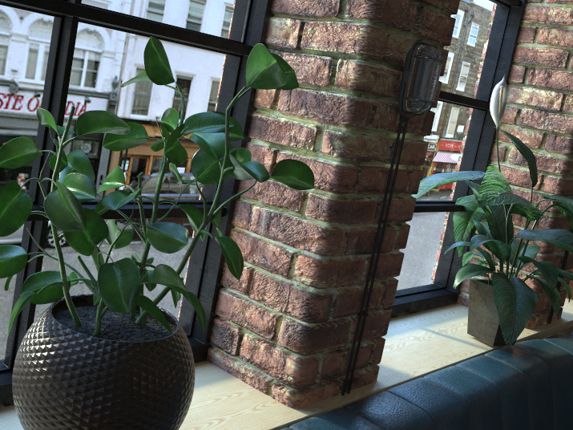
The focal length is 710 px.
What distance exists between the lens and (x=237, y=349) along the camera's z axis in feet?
4.94

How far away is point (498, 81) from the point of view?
7.84ft

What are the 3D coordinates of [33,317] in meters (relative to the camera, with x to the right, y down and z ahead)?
(-0.44, 0.18, 1.20)

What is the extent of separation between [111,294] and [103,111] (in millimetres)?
252

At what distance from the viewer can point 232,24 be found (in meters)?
1.42

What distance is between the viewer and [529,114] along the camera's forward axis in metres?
2.34

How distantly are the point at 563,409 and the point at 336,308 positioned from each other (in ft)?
3.37

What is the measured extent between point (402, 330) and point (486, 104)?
80 cm

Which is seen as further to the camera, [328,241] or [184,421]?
[328,241]

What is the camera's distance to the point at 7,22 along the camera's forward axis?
1051 millimetres

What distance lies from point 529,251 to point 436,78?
94 cm

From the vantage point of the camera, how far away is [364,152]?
138 centimetres

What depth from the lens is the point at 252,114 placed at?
1466 millimetres

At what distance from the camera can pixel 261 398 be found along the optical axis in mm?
1437

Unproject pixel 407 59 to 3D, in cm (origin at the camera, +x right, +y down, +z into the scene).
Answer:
(23, -30, 139)

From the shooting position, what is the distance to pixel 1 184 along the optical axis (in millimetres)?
1116

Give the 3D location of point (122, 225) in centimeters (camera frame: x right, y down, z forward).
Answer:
(-31, 2, 133)

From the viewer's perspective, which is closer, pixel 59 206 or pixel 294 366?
pixel 59 206

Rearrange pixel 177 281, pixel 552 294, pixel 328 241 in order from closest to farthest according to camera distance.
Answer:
pixel 177 281 < pixel 328 241 < pixel 552 294

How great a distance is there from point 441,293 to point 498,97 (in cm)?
76

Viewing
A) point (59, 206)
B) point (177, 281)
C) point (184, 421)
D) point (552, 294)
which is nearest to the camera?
point (59, 206)

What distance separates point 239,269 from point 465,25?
4.71 feet
